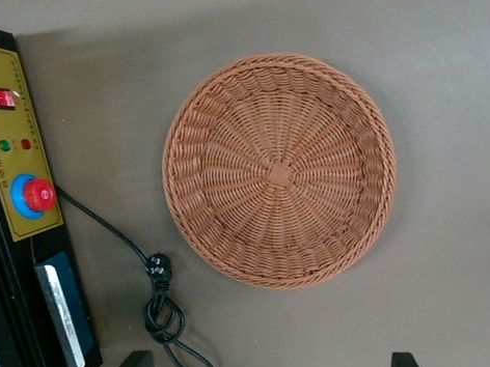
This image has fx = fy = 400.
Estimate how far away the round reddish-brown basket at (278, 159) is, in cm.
50.0
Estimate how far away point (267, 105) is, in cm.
52.2
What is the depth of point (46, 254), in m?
0.53
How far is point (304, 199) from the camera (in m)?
0.55
